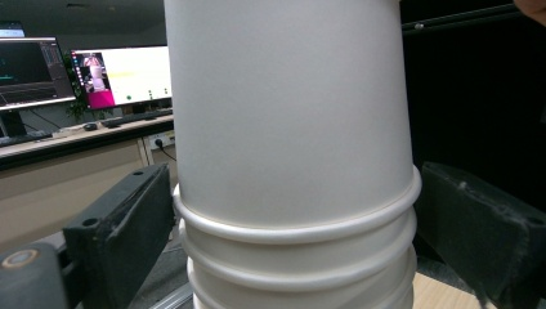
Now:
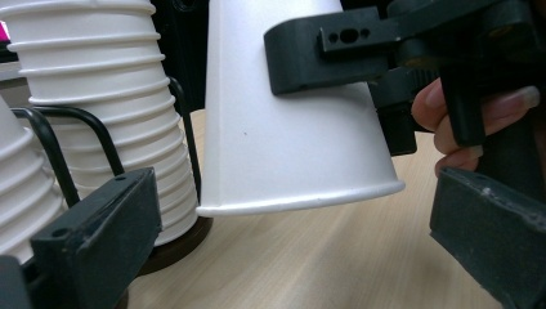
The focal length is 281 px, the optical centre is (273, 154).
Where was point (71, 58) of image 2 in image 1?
out of view
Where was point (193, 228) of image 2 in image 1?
out of view
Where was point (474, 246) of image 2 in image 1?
on the gripper
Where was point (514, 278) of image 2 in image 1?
on the gripper
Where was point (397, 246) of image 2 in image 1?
out of view
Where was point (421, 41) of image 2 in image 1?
moved
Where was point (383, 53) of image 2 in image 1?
moved
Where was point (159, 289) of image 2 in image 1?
out of view
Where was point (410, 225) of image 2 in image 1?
out of view
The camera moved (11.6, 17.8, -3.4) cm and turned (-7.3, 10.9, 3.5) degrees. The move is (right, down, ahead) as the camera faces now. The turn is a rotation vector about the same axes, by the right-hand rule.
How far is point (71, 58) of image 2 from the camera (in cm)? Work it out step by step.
Same point in image 1: out of view, so can't triangulate
Depth by eye ≈ 15.2 cm
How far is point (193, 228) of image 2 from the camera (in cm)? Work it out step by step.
Same point in image 1: out of view, so can't triangulate
Depth by eye ≈ 23.3 cm
